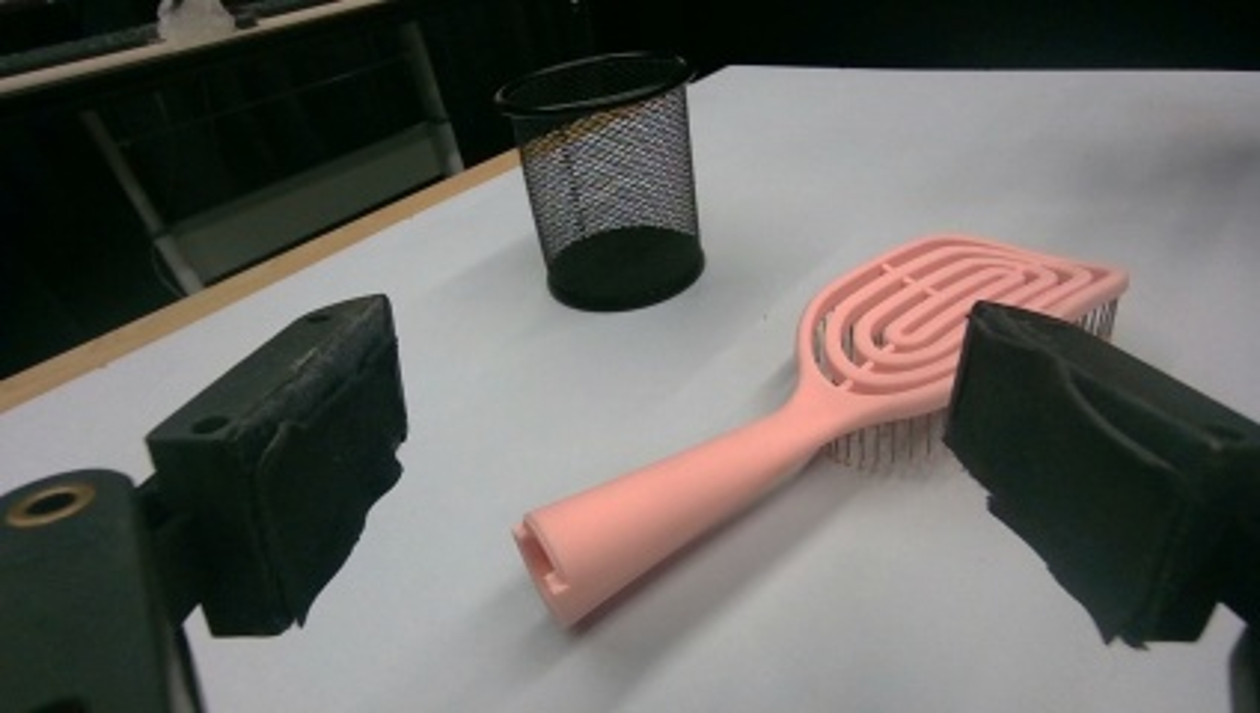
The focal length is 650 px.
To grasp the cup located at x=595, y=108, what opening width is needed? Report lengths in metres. 0.076 m
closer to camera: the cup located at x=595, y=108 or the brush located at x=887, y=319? The brush
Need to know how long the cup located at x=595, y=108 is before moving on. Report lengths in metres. 0.125 m
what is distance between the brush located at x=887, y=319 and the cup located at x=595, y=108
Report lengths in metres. 0.138 m
